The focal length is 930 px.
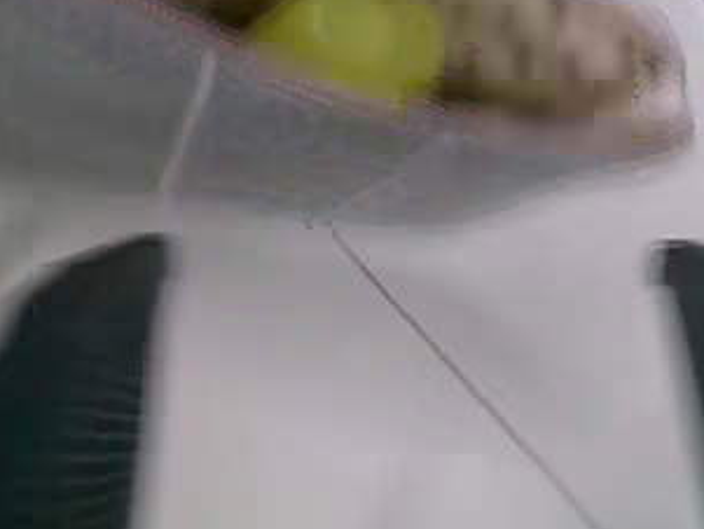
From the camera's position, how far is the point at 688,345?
3.89 inches

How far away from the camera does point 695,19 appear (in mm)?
486

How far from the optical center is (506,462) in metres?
0.301

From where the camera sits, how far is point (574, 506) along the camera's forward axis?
30.5cm

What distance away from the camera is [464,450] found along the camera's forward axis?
29.6 centimetres

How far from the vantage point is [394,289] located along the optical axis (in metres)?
0.311
